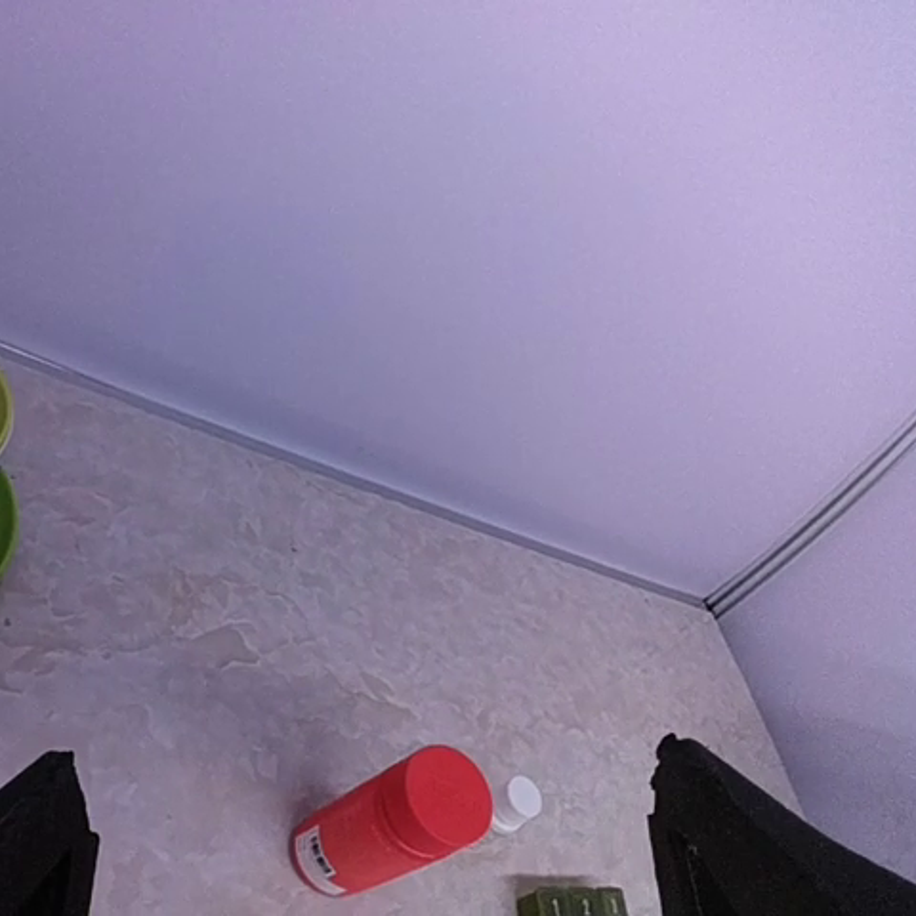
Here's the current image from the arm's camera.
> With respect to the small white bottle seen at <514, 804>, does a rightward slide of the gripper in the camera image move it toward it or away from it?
toward it
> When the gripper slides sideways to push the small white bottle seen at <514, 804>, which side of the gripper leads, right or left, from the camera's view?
right
